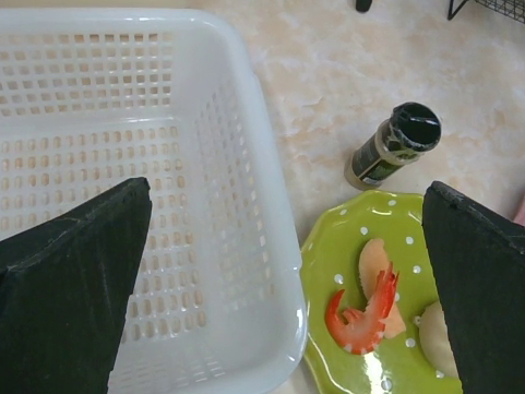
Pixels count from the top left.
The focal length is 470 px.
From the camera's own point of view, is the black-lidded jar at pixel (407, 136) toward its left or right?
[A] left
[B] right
B
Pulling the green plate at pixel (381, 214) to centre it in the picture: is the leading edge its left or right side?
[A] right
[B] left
B
